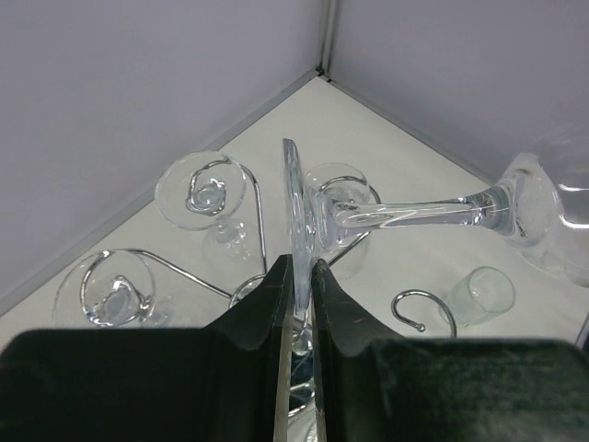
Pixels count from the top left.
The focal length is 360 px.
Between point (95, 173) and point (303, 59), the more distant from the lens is point (303, 59).
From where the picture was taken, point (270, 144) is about 0.738 m away.
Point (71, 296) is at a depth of 0.565 m.
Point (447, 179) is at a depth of 0.721 m.
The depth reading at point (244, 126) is 0.759 m.
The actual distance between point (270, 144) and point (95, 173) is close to 0.326 m.
